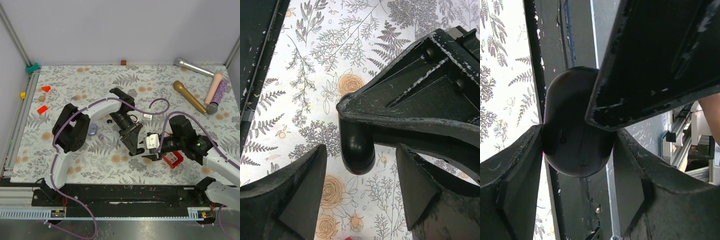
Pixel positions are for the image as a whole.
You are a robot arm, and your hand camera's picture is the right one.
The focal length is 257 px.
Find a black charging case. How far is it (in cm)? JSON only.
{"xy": [572, 151], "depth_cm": 13.0}
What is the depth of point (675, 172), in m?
0.081
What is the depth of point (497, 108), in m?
0.244
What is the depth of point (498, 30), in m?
0.243
